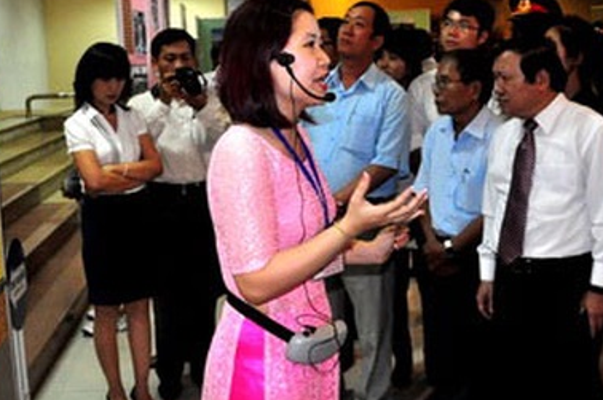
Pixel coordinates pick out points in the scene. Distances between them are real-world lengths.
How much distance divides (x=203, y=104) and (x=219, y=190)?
6.66 ft

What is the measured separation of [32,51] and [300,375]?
41.1 ft

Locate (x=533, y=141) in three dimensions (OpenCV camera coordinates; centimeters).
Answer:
(68, -17, 242)

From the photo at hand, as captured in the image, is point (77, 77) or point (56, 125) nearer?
point (77, 77)

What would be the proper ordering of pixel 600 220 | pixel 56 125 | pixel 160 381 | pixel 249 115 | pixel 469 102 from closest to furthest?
pixel 249 115
pixel 600 220
pixel 469 102
pixel 160 381
pixel 56 125

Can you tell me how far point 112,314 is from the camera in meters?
3.20

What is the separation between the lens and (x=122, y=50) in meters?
3.20

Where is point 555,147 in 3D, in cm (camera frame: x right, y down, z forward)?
(73, -15, 237)

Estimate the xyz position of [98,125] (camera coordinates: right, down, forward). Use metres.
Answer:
(-0.78, -0.29, 3.09)

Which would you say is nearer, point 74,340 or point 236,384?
point 236,384

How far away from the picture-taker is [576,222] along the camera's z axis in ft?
7.80

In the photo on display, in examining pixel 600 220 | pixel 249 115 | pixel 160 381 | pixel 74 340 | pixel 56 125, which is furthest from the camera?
pixel 56 125

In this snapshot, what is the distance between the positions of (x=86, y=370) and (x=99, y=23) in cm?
1087

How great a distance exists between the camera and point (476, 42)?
3.44m

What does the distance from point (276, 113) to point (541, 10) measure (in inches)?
105

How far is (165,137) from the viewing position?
348 cm

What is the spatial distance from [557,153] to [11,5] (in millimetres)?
10971

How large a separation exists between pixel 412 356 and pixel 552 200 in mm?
1653

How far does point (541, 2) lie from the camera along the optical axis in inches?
157

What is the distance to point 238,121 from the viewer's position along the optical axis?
4.84ft

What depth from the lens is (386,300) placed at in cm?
320

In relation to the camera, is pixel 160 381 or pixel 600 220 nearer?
pixel 600 220

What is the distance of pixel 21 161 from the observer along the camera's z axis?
805 cm
